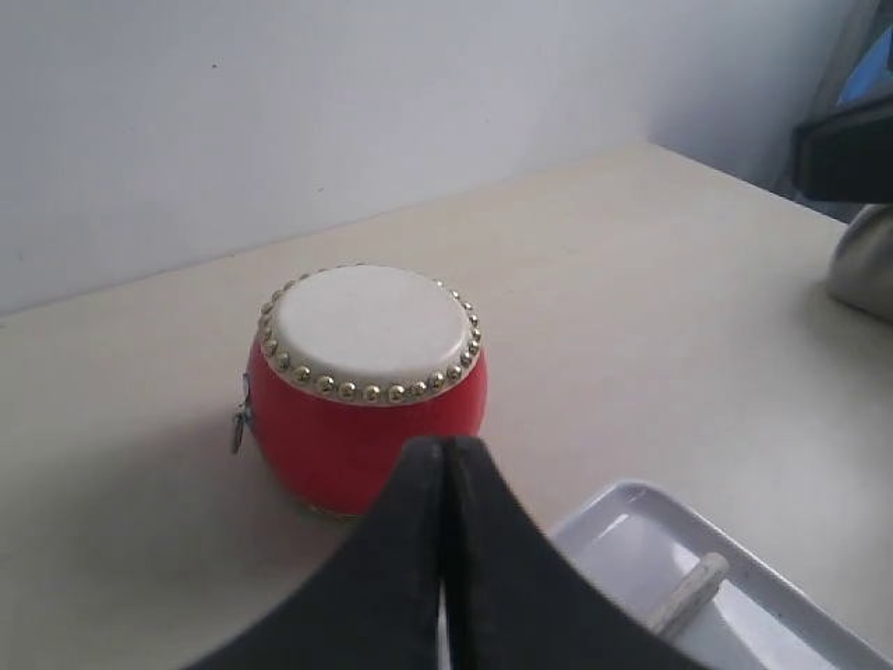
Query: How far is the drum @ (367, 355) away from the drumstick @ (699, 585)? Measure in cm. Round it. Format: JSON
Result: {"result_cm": 21}
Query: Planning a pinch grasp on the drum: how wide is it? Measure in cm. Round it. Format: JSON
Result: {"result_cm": 13}
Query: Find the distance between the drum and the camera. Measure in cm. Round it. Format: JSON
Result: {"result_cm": 35}
